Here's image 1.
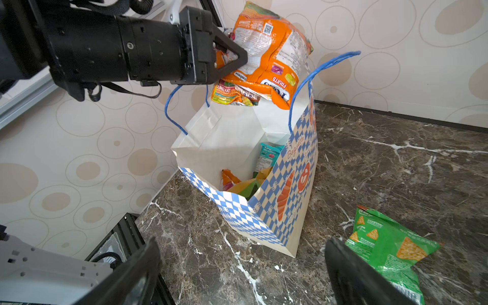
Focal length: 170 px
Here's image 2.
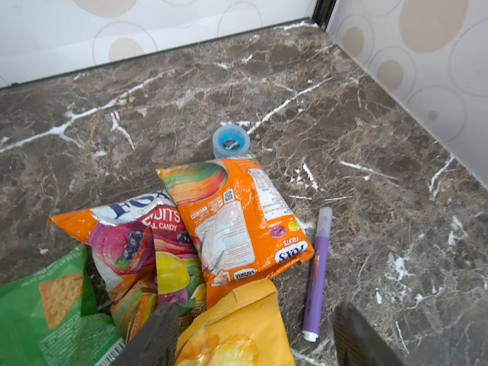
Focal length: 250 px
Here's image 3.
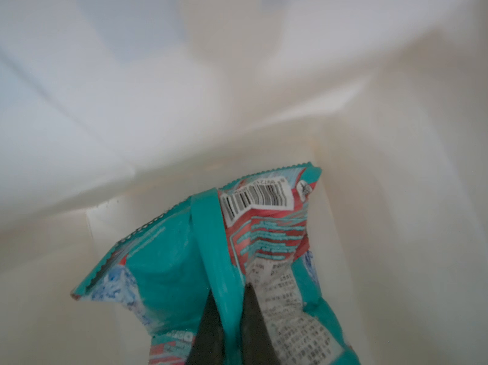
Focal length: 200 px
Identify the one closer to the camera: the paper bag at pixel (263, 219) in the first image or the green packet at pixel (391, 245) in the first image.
the paper bag

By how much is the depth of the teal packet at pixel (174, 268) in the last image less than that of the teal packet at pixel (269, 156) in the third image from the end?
0.409 m

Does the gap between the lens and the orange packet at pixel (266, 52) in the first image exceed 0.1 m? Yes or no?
yes

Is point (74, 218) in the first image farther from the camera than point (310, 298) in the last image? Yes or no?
yes

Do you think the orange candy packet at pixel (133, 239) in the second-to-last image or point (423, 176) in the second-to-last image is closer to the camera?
the orange candy packet at pixel (133, 239) in the second-to-last image

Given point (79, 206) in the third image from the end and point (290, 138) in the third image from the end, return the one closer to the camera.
point (290, 138) in the third image from the end

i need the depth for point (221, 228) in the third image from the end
0.482 m

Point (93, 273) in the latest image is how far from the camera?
0.088 m

